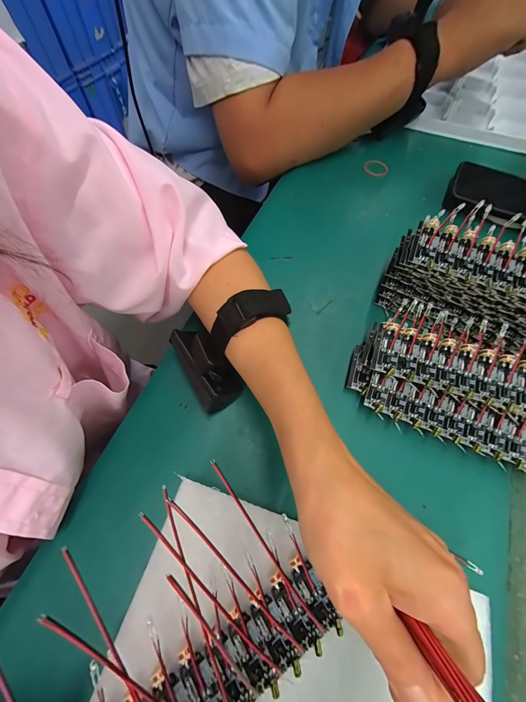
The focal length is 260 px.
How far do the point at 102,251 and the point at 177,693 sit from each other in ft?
0.854

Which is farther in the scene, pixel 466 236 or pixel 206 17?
pixel 206 17

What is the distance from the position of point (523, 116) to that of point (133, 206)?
656 mm

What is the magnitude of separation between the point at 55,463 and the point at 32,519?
0.032 meters

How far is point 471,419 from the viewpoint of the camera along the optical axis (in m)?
0.211

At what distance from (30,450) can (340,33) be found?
69.4 centimetres

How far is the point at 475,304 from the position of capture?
235 mm

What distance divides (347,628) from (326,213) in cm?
50.5

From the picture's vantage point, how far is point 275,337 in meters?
0.179

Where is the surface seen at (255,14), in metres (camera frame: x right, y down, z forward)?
(-0.007, -0.333, 0.258)

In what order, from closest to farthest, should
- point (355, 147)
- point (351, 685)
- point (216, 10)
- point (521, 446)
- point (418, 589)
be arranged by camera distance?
1. point (418, 589)
2. point (351, 685)
3. point (521, 446)
4. point (216, 10)
5. point (355, 147)

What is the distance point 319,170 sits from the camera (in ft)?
1.263

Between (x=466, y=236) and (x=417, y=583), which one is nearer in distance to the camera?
(x=417, y=583)

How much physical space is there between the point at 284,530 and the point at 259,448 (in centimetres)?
5.9

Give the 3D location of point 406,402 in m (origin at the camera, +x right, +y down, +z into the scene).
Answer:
(0.119, 0.042, 0.215)

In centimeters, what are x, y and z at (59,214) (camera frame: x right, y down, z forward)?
(-11.7, -7.8, 14.9)

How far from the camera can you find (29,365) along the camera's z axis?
0.155 meters

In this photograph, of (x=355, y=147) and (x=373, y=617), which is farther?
(x=355, y=147)

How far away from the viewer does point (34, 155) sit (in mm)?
126

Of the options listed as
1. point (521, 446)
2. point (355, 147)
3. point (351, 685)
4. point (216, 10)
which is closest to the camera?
point (351, 685)

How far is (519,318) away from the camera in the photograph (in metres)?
0.225

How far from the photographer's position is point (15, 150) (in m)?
0.123

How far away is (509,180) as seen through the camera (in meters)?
0.330
